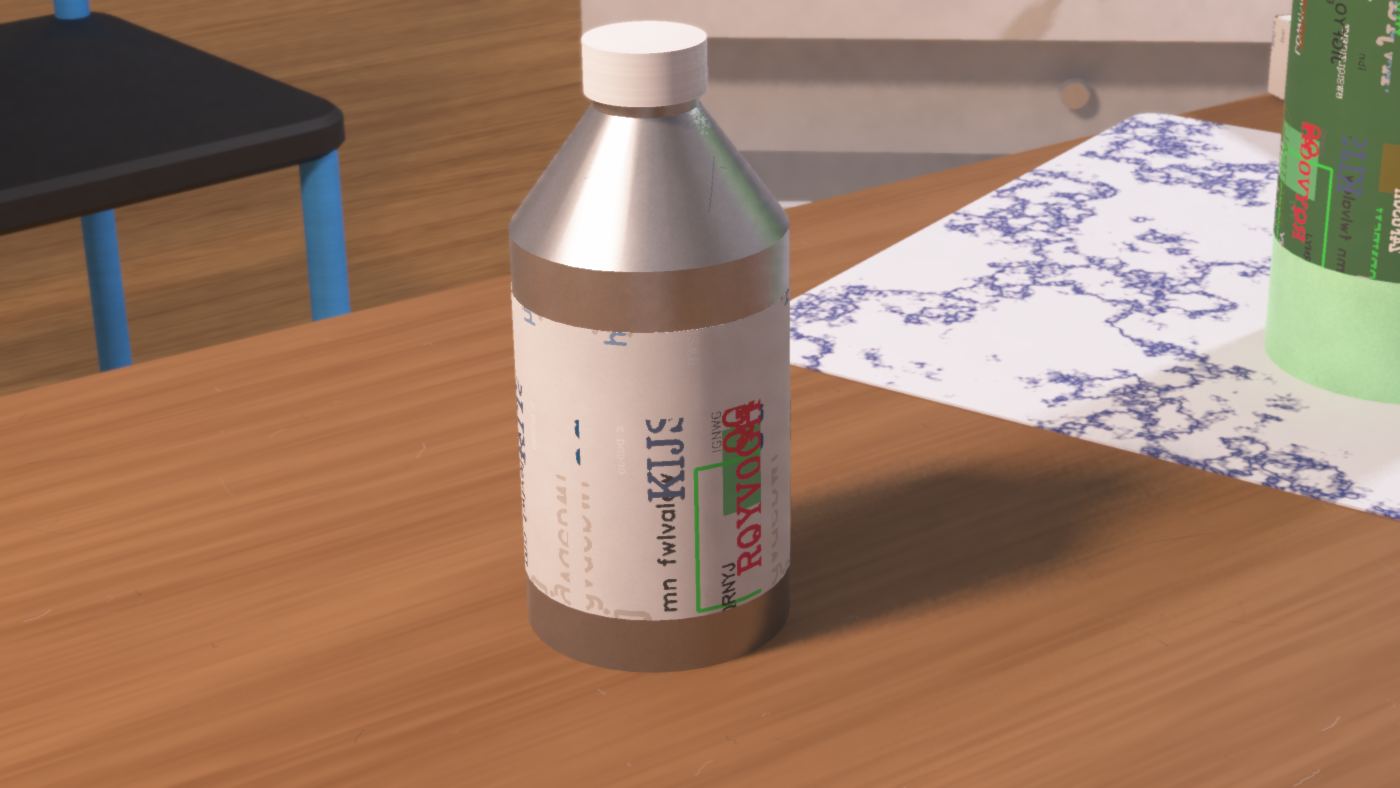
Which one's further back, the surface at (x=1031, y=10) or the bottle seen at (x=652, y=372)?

The surface at (x=1031, y=10).

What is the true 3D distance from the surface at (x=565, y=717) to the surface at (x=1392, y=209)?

Approx. 31.1 cm.

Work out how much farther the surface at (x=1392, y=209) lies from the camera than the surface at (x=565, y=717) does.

Approx. 14.0 cm.

